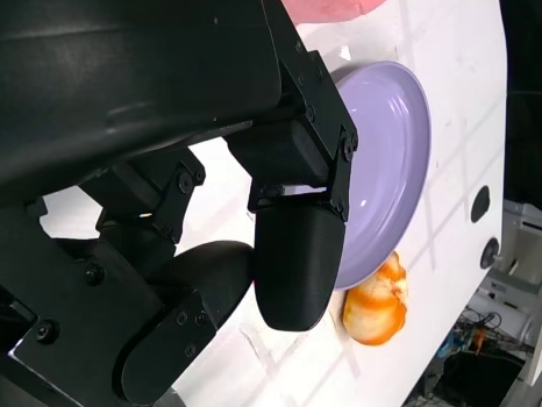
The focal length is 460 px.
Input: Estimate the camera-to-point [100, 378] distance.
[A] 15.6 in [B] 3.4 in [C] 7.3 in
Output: B
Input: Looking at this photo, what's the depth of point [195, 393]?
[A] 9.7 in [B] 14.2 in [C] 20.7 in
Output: B
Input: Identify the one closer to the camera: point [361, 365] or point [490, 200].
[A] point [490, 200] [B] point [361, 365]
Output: B
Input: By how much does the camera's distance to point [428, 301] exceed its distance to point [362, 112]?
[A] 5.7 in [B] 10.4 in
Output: B
